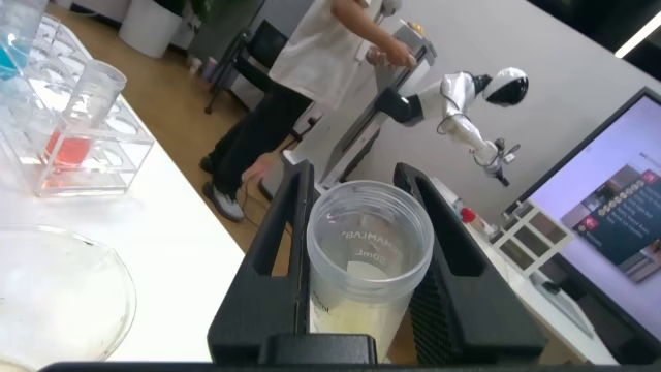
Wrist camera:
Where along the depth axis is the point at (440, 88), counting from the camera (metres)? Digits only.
1.57

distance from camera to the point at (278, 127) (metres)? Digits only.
1.59

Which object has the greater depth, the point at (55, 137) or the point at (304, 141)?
point at (304, 141)

